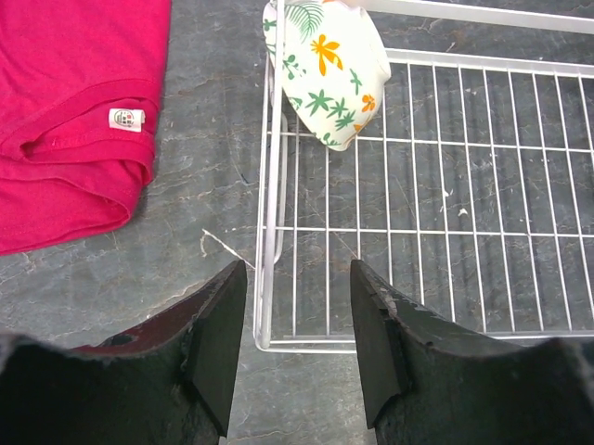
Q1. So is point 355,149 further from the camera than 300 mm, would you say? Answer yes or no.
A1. yes

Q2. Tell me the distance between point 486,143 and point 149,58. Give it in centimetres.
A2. ~36 cm

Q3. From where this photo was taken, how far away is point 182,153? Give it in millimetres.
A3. ~341 mm

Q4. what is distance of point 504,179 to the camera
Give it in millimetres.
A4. ~380 mm

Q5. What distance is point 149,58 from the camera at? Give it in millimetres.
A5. ~345 mm

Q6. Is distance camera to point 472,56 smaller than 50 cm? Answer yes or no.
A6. yes

